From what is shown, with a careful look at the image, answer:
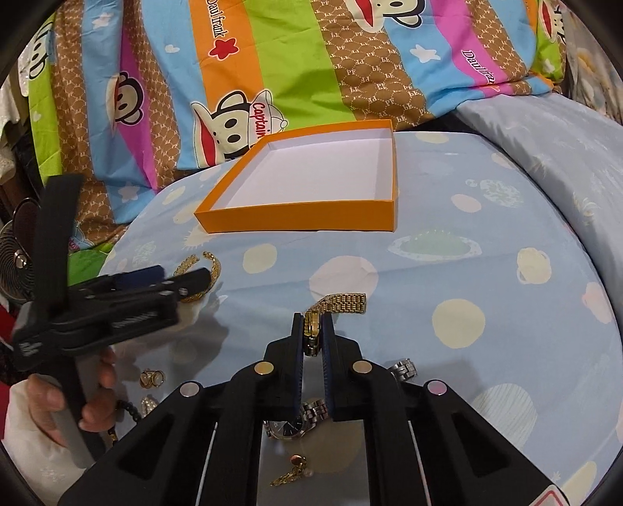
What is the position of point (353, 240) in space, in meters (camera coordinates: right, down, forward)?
(0.033, -0.018, 0.195)

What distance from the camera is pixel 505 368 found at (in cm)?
9.7

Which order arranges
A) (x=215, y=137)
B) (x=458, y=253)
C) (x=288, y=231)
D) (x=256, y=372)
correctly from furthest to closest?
(x=215, y=137) → (x=288, y=231) → (x=458, y=253) → (x=256, y=372)

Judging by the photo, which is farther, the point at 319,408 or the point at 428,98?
the point at 428,98

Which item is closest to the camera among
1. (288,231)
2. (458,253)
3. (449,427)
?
(449,427)

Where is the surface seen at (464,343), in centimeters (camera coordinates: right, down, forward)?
(9.0, 4.9, 11.8)

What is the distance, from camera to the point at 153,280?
0.205 m

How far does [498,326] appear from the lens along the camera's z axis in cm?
11.5

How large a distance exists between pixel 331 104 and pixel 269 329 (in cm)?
43.1

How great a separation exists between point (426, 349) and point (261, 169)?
1.008 feet

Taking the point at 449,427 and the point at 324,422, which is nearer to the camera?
the point at 449,427

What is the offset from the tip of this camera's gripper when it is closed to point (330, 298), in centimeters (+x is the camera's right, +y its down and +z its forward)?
(1.1, -1.2, 3.0)

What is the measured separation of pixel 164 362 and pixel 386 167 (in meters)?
0.302

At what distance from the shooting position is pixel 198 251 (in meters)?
0.243

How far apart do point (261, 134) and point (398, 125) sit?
269 mm

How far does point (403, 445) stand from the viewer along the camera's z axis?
0.131ft

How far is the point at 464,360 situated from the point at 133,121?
32.70 inches

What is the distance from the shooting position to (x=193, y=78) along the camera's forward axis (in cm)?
36.8

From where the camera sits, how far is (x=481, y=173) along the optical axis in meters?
0.213

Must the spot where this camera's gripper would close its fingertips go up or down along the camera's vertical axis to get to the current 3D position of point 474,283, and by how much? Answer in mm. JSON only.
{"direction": "up", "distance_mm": 22}

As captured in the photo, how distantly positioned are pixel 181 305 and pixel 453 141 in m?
0.393

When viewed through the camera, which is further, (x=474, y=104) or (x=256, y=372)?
(x=474, y=104)

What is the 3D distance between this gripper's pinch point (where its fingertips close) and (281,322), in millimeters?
40

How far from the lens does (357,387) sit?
0.066m

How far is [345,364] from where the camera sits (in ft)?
0.248

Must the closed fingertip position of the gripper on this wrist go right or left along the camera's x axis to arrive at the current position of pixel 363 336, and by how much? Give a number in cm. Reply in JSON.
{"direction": "right", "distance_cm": 3.0}

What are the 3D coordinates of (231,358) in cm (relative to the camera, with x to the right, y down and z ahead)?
(-5.7, 6.7, 15.2)
